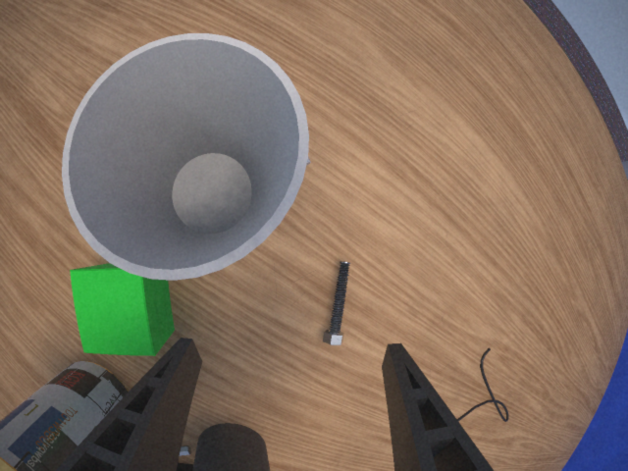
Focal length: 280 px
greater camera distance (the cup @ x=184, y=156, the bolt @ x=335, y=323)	The bolt
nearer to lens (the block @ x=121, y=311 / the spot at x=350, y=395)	The block @ x=121, y=311
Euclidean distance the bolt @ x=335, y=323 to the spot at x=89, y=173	15.8cm
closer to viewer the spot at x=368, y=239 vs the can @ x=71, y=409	The can @ x=71, y=409
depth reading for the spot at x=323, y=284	18.4cm
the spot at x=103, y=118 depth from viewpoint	7.5cm
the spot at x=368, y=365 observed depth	19.1cm
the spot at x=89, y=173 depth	7.4cm
